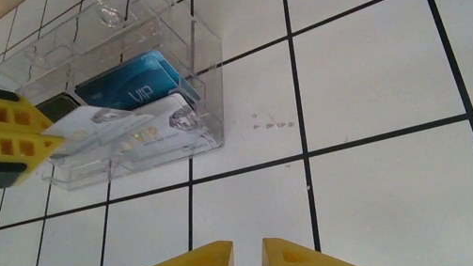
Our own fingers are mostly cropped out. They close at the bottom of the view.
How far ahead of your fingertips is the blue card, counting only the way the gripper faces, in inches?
About 7.6 inches, forward only.
